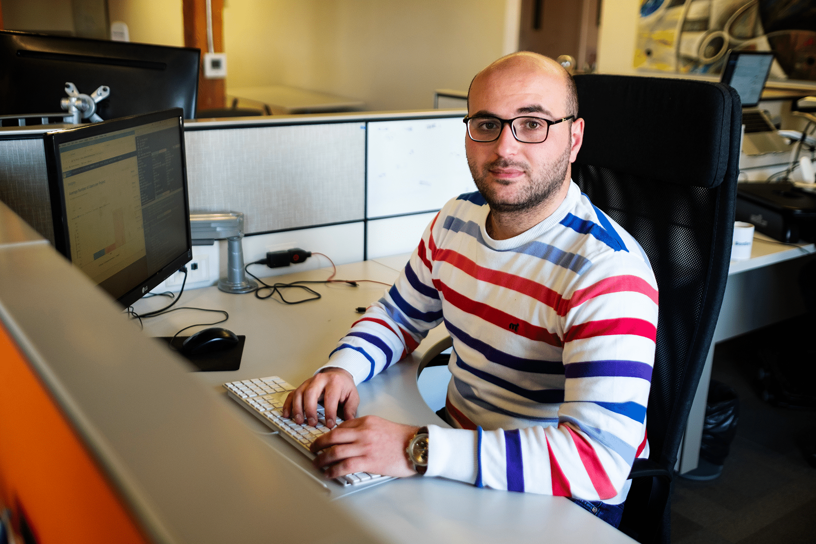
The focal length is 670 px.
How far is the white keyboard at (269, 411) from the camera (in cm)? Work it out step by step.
Edge pixels: (246, 380), (378, 482)
Physical size ≈ 26.3 cm
Size in the image = √((378 − 246)² + (482 − 380)²) = 167 px
Depth = focal length × physical size ÷ size in the image = 670 × 26.3 ÷ 167 = 105.5 cm
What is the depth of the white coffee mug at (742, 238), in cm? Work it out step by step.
Edge pixels: (744, 222), (740, 259)
Physical size ≈ 11.0 cm
Size in the image = √((744 − 740)² + (259 − 222)²) = 37 px
Depth = focal length × physical size ÷ size in the image = 670 × 11.0 ÷ 37 = 199.2 cm
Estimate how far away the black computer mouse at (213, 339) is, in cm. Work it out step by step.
Edge pixels: (182, 346), (237, 337)
Physical size ≈ 11.1 cm
Size in the image = √((237 − 182)² + (346 − 337)²) = 56 px
Depth = focal length × physical size ÷ size in the image = 670 × 11.1 ÷ 56 = 132.8 cm
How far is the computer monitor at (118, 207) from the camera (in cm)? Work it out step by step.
Edge pixels: (125, 117), (125, 306)
Physical size ≈ 33.1 cm
Size in the image = 306 − 117 = 189 px
Depth = focal length × physical size ÷ size in the image = 670 × 33.1 ÷ 189 = 117.3 cm
